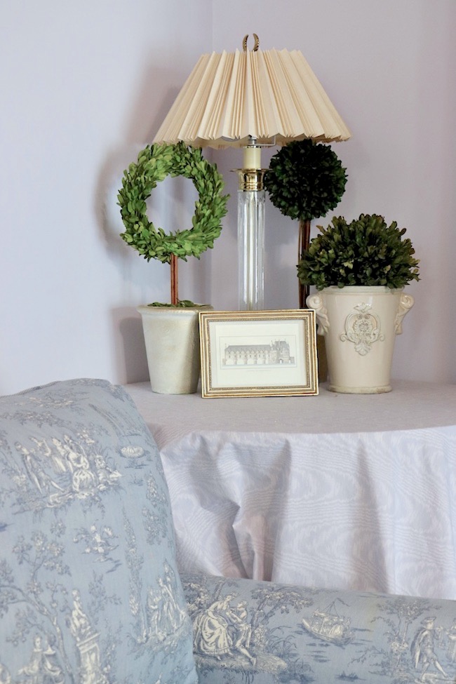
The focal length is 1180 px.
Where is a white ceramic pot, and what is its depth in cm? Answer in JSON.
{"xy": [360, 335], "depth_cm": 220.0}
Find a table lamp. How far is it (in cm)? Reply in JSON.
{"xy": [252, 124], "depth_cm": 216.1}
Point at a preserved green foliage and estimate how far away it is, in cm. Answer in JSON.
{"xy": [144, 187], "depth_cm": 223.0}
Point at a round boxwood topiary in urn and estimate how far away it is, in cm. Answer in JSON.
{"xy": [359, 298], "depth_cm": 218.1}
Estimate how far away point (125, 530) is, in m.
1.567
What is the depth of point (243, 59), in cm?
222.6
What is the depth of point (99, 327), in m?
2.285
